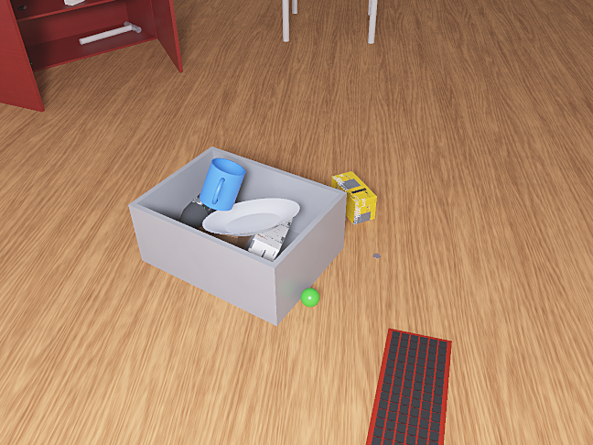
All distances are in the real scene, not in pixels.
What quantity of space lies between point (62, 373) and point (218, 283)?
14.18 inches

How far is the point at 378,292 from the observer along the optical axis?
49.76 inches

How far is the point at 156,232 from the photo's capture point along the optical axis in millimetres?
1249

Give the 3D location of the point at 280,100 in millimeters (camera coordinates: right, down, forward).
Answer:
(-59, -449, 2033)

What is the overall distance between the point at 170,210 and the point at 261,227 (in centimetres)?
26.3

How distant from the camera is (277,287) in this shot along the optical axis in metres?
1.12

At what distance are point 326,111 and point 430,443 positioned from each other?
1.27 m

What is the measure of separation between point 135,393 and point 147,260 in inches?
14.64

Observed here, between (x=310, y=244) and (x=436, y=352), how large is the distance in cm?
33.8

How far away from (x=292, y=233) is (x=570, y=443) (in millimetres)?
756

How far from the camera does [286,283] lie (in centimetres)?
115.7

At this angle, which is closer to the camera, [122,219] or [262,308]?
[262,308]

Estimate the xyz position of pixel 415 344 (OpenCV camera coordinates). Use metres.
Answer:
(0.242, 0.248, 1.125)

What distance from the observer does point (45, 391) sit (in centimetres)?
106.2

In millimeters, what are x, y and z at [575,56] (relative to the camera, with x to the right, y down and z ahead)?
(1157, -690, 2320)

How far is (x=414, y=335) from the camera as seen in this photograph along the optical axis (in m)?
1.14

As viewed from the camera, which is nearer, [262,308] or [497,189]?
[262,308]

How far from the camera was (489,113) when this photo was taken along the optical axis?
193.7 cm

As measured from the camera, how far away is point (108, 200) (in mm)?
1551

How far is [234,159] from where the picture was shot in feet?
4.62
